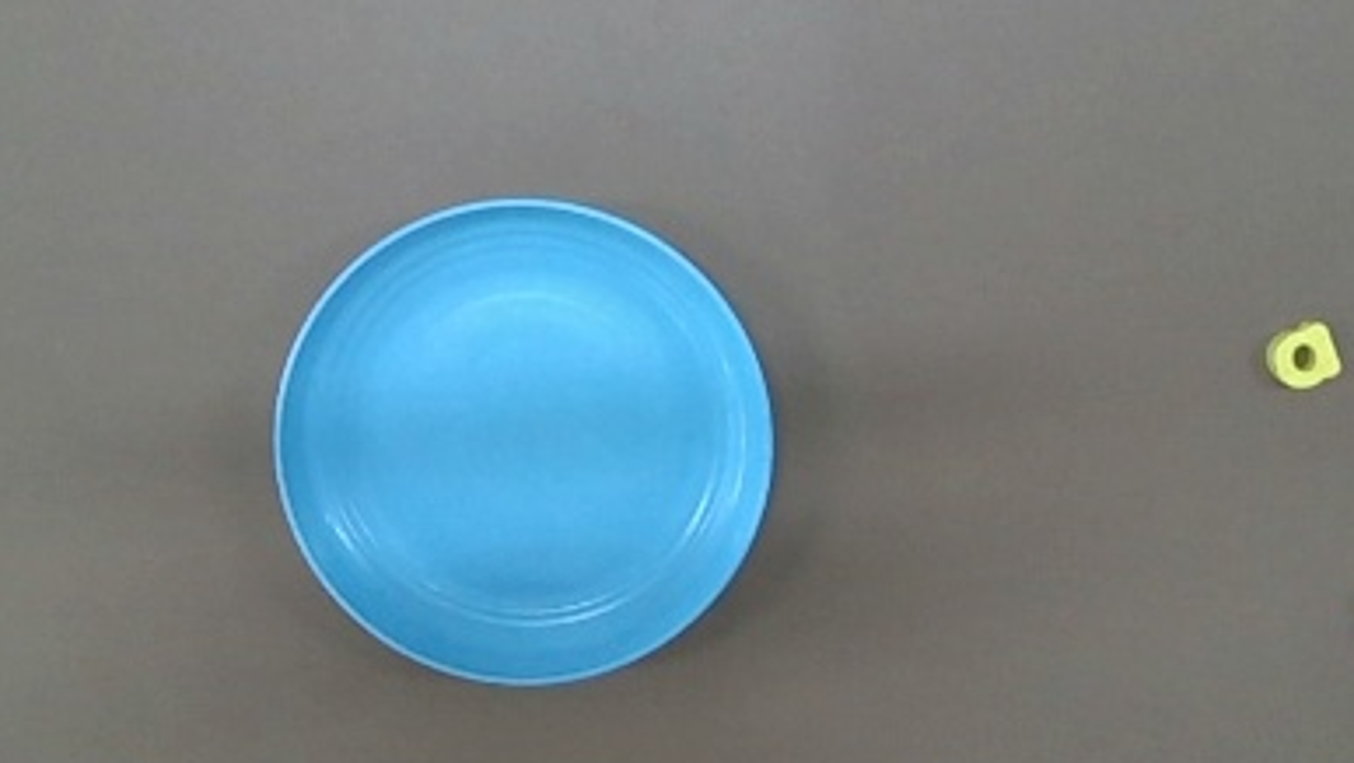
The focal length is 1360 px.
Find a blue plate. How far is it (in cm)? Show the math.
Position in the image: (519, 407)
Edges: (278, 442), (771, 442)
Apparent size = 771 − 278 = 493 px
True size ≈ 19.5 cm
Distance = focal length × true size / apparent size = 1360 × 19.5 / 493 = 53.8 cm
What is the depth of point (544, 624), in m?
0.56
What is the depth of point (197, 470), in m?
0.56
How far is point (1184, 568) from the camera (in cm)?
56.8
